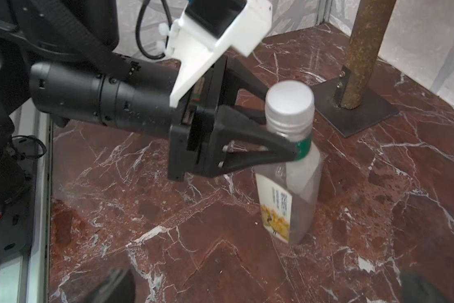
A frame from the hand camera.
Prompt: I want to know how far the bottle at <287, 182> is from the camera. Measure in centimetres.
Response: About 26.9 centimetres.

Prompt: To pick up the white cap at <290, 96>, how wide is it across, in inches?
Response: About 1.5 inches.

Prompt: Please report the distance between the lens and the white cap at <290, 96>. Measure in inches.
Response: About 8.9 inches.

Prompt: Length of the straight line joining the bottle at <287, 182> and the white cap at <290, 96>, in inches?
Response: About 3.3 inches.

